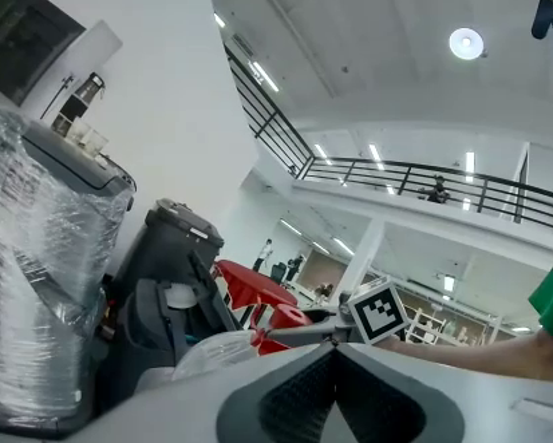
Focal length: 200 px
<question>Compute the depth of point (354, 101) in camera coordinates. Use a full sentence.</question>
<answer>The range from the camera to point (354, 101) is 4.977 metres.</answer>
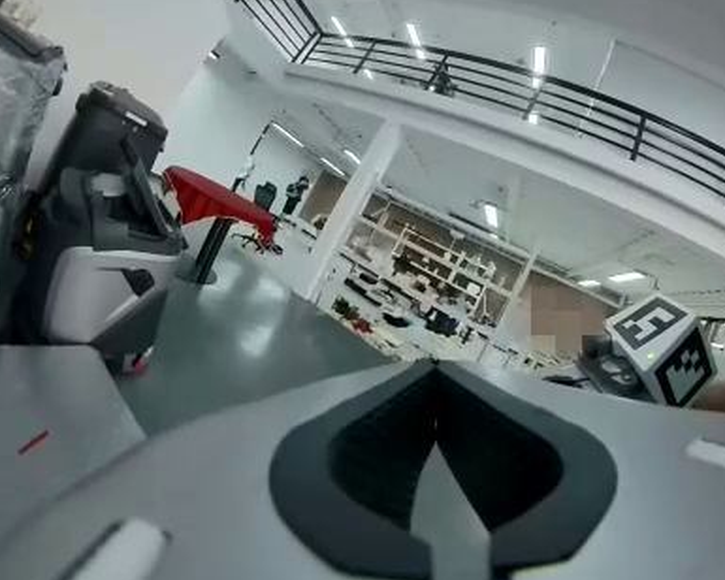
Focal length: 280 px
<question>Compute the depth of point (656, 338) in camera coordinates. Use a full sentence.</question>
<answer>The range from the camera to point (656, 338) is 0.145 metres.</answer>
